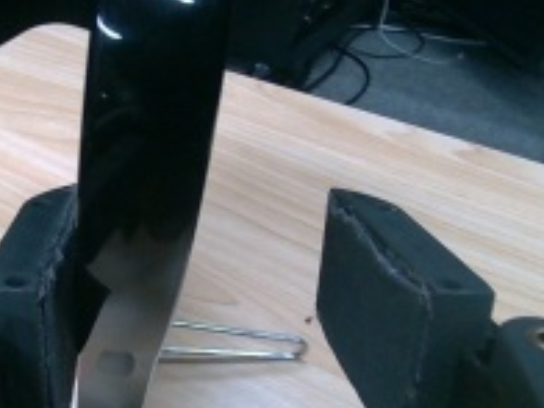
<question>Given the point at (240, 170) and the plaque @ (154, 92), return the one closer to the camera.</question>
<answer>The plaque @ (154, 92)</answer>
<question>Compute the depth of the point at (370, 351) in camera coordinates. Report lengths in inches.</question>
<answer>About 3.6 inches</answer>
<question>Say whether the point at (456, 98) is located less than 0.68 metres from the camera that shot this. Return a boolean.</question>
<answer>False</answer>
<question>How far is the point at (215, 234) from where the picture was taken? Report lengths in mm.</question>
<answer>About 305 millimetres</answer>
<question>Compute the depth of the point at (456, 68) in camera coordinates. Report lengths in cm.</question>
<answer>About 171.1 centimetres</answer>
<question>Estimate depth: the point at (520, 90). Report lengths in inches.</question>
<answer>About 64.9 inches</answer>
